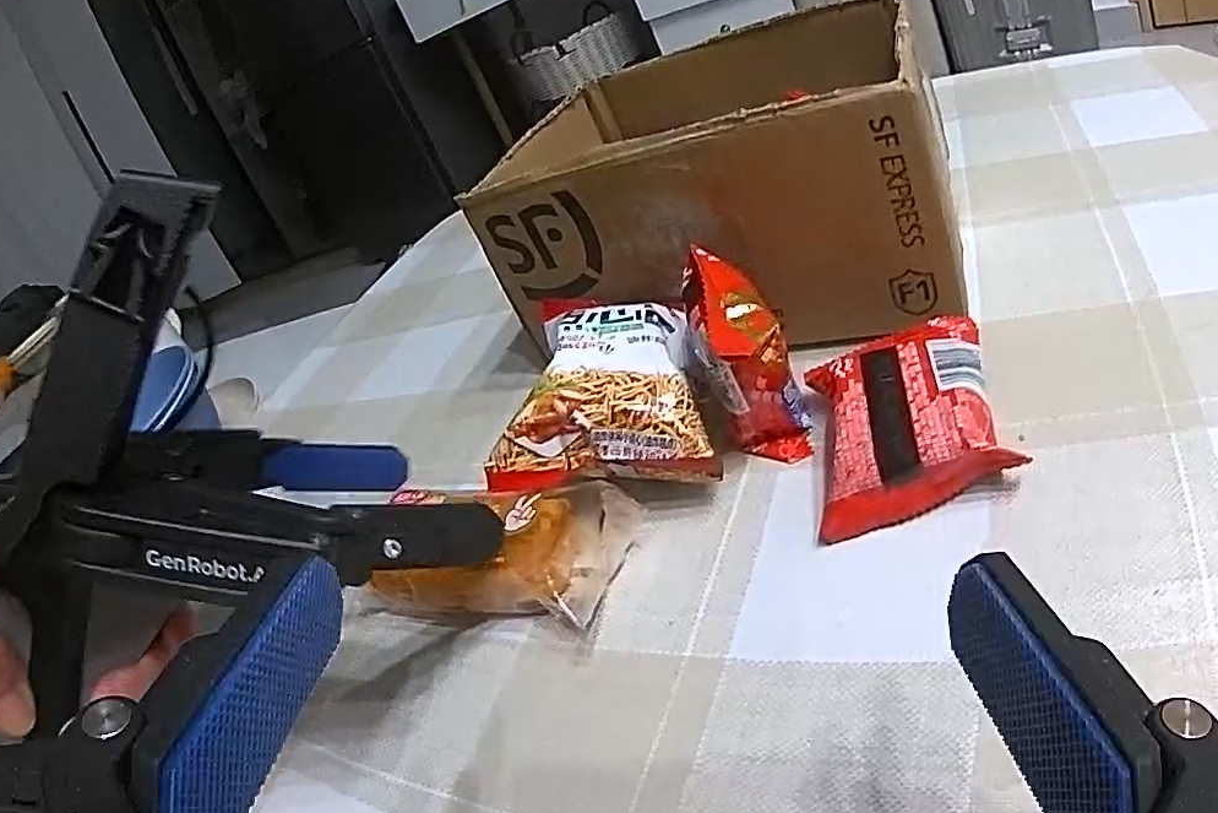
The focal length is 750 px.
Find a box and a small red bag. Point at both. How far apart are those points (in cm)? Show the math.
Box: at (795, 190), depth ~ 25.9 cm
Small red bag: at (740, 362), depth ~ 23.5 cm
Offset in the image plane ~ 6.5 cm
Depth offset = 25.9 - 23.5 = 2.4 cm
Total distance = sqrt(offset in the image plane**2 + depth offset**2) = sqrt(6.5**2 + 2.4**2) = 6.9 cm
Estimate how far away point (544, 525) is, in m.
0.236
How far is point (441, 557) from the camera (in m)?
0.210
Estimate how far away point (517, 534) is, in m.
0.235
